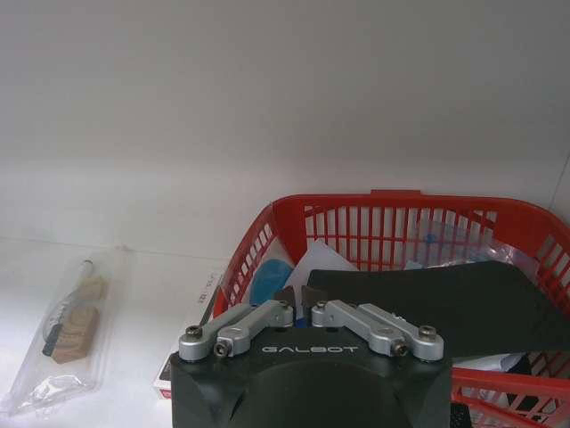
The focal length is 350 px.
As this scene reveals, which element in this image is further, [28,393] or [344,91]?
[28,393]

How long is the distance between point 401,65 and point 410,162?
8.2cm

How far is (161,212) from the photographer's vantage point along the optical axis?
434mm

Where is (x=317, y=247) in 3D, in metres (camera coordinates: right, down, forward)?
(0.039, 0.032, 0.370)

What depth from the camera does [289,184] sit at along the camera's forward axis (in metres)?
0.353

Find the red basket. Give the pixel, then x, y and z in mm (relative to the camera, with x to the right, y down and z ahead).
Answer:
(374, 218), at (95, 2, 353)

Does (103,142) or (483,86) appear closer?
(483,86)

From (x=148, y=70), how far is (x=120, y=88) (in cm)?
4.1

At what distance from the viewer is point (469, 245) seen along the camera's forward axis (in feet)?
1.058

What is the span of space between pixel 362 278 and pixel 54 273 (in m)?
0.428

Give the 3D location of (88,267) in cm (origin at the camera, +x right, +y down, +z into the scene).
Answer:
(-26.1, 6.9, 47.0)

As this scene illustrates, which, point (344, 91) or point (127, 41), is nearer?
point (344, 91)

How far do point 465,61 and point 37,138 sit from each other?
0.462 m

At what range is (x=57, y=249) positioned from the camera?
534mm

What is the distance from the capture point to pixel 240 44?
286 millimetres

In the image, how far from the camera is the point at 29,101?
388 millimetres

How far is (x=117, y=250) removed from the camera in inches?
19.88

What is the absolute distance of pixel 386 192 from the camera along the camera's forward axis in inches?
12.91
